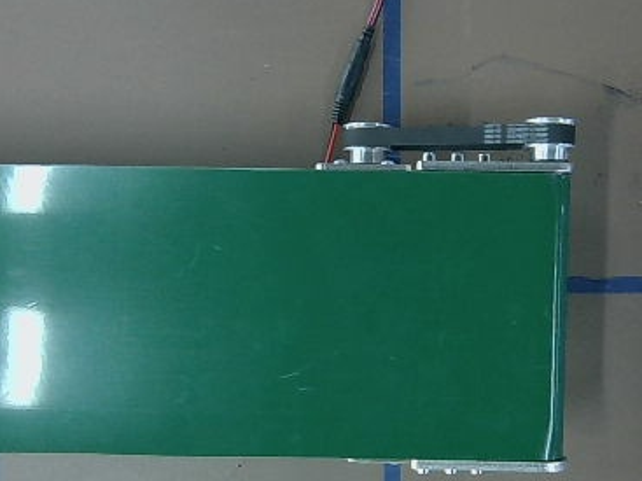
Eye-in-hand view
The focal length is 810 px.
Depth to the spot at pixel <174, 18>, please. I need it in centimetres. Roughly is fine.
It's roughly 49 cm from the lens.

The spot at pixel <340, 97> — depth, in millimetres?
Close to 478 mm.

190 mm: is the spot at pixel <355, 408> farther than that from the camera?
Yes.

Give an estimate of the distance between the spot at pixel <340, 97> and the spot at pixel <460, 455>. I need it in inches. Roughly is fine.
Looks like 8 in.

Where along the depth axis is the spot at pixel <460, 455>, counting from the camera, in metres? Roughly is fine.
It's about 0.40 m away.

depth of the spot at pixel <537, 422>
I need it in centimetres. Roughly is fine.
It's roughly 40 cm from the lens.

